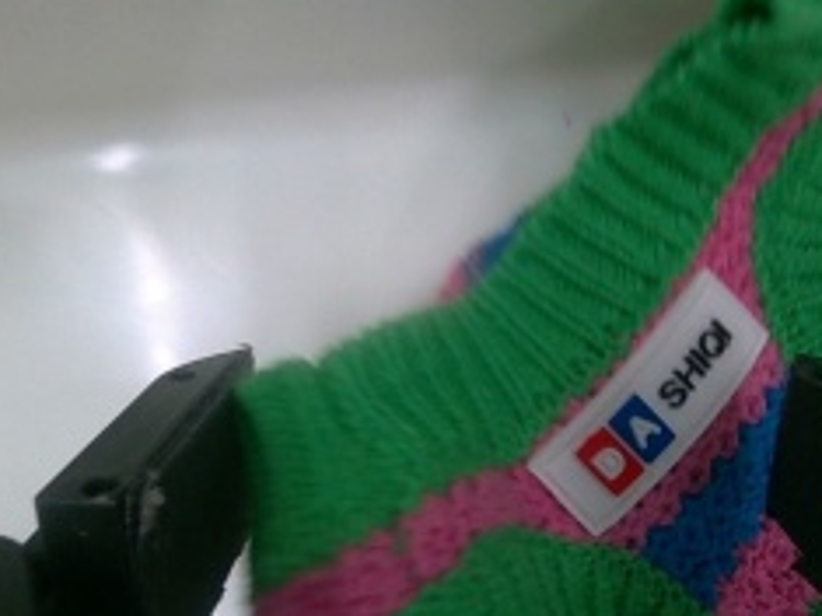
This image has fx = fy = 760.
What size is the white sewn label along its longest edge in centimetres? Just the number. 3.3
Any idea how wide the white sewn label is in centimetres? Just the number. 1.3
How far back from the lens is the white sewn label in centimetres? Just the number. 9.1
